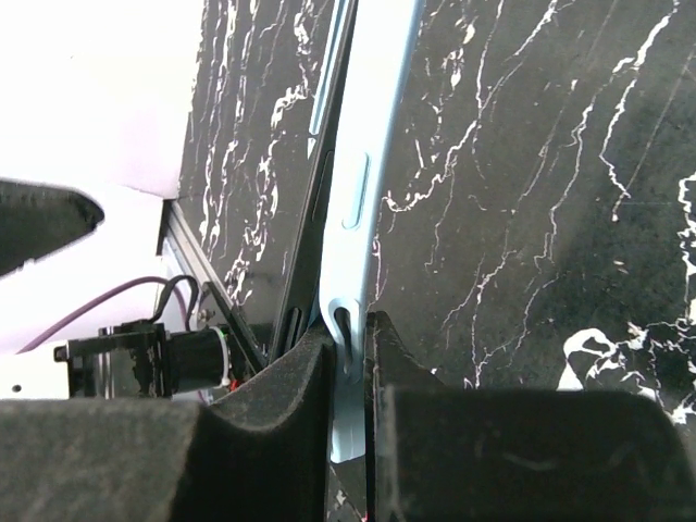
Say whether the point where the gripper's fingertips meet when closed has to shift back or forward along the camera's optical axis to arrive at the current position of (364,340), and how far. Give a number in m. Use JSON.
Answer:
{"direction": "back", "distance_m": 0.035}

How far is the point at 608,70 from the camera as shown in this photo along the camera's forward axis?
0.18 m

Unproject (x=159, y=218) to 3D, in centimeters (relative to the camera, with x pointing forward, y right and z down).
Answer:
(70.2, -27.3, -6.2)

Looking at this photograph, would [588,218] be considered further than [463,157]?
No

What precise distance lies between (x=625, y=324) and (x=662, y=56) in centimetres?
9.9

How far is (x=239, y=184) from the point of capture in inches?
19.07

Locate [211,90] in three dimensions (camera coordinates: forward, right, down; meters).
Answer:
(0.545, -0.154, -0.193)

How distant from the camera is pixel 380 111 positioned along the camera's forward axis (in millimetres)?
99

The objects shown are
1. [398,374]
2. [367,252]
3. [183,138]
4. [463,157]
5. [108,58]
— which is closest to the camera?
[398,374]

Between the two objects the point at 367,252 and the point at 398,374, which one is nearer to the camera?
the point at 398,374

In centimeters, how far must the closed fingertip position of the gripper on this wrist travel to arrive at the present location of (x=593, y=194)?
11.3

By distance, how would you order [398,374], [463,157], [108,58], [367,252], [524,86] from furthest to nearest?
[108,58], [463,157], [524,86], [367,252], [398,374]

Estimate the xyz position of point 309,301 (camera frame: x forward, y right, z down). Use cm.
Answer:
(40.4, -3.2, 3.5)

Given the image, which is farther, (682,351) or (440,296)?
(440,296)

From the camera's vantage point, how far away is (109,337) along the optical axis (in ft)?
1.37

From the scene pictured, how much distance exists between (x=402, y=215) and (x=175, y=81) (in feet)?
1.53

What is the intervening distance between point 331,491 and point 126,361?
1.239ft

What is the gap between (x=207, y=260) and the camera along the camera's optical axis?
575mm

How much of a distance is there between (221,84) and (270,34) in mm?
124

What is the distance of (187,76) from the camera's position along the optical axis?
2.014 feet

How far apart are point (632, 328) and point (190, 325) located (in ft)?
1.82

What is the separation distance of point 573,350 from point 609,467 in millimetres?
182

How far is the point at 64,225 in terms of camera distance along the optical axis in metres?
0.15

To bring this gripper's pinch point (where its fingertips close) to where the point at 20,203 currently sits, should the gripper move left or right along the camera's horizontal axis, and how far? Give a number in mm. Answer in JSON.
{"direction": "left", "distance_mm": 95}

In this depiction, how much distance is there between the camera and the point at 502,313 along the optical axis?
222 mm

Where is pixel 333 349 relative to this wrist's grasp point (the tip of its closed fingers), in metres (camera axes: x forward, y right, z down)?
(-0.039, -0.005, 0.002)

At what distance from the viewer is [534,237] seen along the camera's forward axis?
20.7 centimetres
